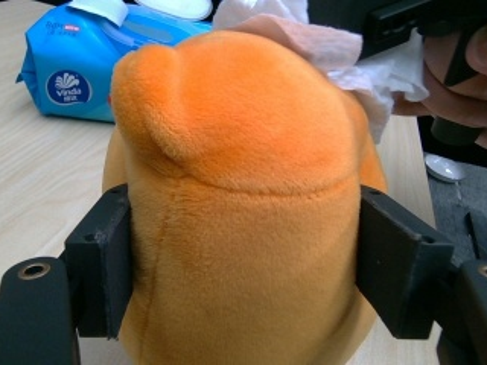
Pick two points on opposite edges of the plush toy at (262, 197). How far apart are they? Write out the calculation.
Physical size ≈ 5.5 cm
Edges: (130, 197), (359, 197)
Size in pixels = 359 - 130 = 229 px
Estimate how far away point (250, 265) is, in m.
0.069
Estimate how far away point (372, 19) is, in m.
0.098
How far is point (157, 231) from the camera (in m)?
0.074
